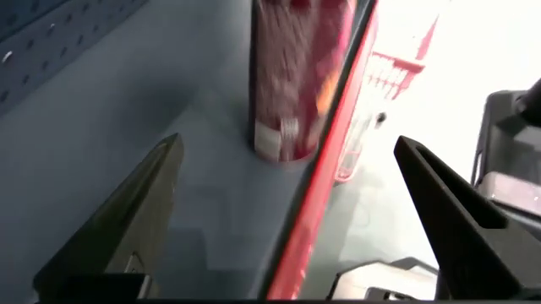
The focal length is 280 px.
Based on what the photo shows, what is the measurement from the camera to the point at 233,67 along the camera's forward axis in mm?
312

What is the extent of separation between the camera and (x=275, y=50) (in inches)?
6.10

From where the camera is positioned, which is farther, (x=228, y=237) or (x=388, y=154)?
(x=388, y=154)

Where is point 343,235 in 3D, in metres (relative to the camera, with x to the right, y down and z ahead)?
(0.301, 0.316, 1.131)

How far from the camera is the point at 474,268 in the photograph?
0.081m

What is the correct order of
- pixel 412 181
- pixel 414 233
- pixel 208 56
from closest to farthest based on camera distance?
pixel 412 181 → pixel 208 56 → pixel 414 233

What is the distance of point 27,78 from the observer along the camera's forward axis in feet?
0.870

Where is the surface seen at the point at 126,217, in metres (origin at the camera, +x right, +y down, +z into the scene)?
(-0.040, 0.017, 0.078)

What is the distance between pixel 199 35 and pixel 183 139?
168 millimetres

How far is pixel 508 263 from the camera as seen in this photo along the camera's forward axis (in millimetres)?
71

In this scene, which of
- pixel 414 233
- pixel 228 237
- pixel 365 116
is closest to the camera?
pixel 228 237

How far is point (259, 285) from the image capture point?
0.189m

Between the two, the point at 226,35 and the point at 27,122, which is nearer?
the point at 27,122

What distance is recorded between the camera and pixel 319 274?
1.044 m

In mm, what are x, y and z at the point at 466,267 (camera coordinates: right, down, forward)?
(60, 33, 84)

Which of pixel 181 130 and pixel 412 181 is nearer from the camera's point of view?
pixel 412 181

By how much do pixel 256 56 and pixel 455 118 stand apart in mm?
1618

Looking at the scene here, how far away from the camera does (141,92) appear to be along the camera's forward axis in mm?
285

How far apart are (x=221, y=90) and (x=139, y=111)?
8.3cm

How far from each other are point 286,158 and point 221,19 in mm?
244

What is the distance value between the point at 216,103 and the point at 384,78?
0.594 metres

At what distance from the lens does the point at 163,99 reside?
0.281 meters
